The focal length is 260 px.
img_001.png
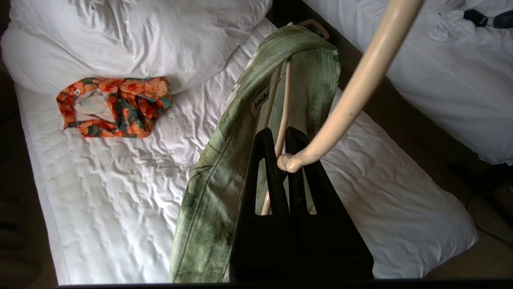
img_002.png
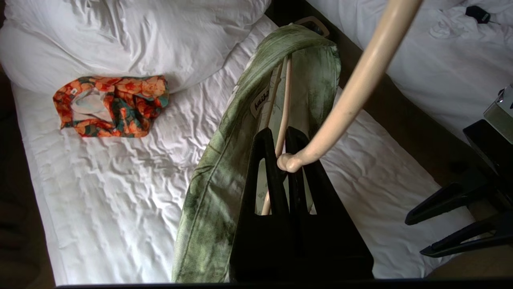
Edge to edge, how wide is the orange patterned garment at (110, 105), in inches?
9.0 inches
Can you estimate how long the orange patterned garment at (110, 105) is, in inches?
17.6 inches
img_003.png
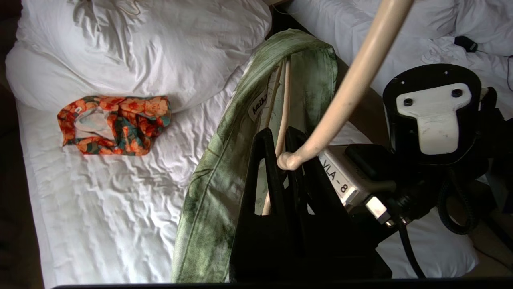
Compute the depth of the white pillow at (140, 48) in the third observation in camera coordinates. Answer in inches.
38.1 inches
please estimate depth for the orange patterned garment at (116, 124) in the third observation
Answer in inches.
38.0 inches
